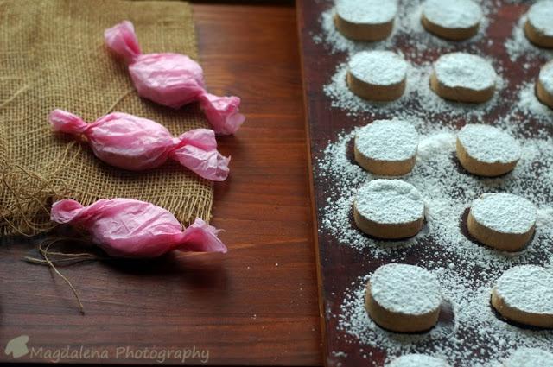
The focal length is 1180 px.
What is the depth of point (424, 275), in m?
0.630
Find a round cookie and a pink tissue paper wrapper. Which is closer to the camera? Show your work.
Round cookie: at (403, 298), depth ≈ 61.8 cm
Pink tissue paper wrapper: at (145, 142), depth ≈ 68.7 cm
Compare the depths: 61.8 < 68.7
Closer: round cookie
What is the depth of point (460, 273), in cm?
64.7
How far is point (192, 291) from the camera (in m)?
0.642
